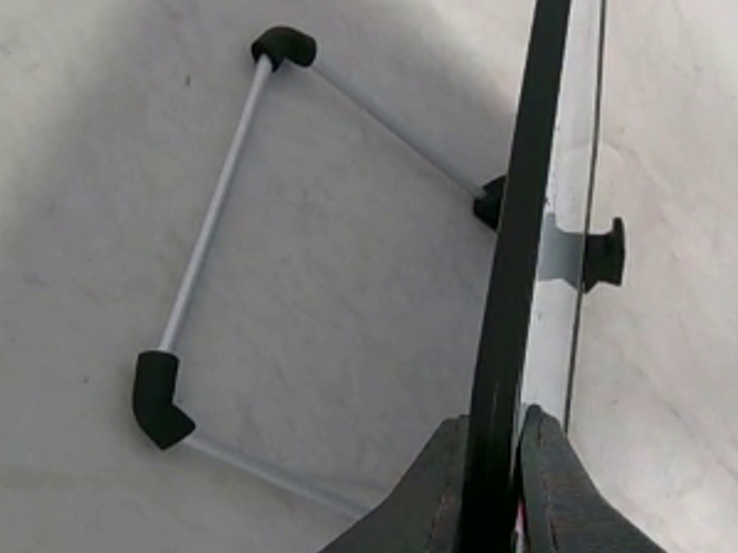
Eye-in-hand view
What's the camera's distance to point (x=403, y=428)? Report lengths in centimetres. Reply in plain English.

The distance from the camera to point (x=403, y=428) is 32.3 cm.

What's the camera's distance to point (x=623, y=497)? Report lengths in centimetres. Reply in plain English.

The distance from the camera to point (x=623, y=497) is 38.8 cm.

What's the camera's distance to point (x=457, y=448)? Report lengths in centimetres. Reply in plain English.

The distance from the camera to point (x=457, y=448) is 12.5 cm.

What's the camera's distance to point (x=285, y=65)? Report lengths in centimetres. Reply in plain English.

The distance from the camera to point (x=285, y=65) is 34.8 cm.

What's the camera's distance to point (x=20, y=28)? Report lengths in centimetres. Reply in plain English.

The distance from the camera to point (x=20, y=28) is 28.4 cm.

